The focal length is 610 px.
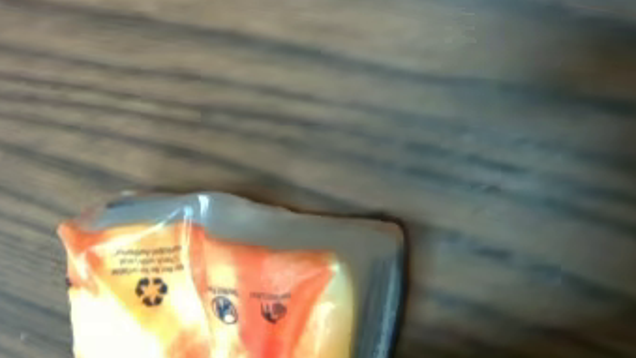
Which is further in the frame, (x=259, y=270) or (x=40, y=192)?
(x=40, y=192)

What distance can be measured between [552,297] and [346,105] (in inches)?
1.66

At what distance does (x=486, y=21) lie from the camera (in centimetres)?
8.7

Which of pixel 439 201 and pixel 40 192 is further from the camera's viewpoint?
pixel 40 192

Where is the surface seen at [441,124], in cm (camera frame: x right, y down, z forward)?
(1.8, -0.8, 9.1)

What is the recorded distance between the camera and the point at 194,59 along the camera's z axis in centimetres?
10.8

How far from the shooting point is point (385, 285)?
0.310 feet

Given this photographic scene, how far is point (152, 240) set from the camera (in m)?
0.103

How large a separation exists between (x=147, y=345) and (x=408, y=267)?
0.156 ft

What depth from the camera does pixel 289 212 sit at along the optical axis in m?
0.102

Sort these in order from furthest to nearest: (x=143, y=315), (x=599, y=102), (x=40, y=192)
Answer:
(x=40, y=192) → (x=143, y=315) → (x=599, y=102)

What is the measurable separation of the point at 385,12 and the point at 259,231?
1.54 inches

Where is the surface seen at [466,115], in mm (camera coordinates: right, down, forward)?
(22, -9, 89)

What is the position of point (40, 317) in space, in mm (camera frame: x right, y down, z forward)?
(-62, 31, 133)

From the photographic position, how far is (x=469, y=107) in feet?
0.292

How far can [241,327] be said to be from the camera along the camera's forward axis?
3.80 inches

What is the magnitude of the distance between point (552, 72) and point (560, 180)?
15mm

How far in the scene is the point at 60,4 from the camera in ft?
0.390

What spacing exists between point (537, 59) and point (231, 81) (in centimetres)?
4.9

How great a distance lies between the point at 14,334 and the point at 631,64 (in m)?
0.135

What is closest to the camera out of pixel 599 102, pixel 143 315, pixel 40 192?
pixel 599 102

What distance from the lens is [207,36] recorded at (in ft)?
0.348
